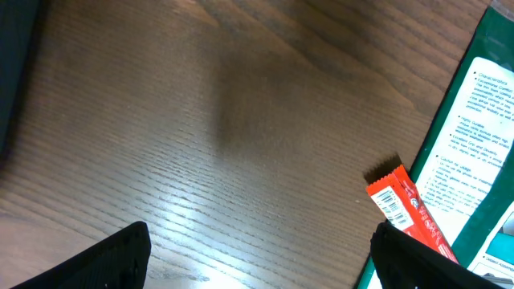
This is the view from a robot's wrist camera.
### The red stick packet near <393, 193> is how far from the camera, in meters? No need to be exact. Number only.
0.19

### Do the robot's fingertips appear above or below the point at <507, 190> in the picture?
below

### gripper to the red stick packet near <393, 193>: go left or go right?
right

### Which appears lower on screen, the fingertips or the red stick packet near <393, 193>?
the fingertips

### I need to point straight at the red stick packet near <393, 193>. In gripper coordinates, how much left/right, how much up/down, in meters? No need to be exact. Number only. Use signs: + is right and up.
(0.10, -0.04)

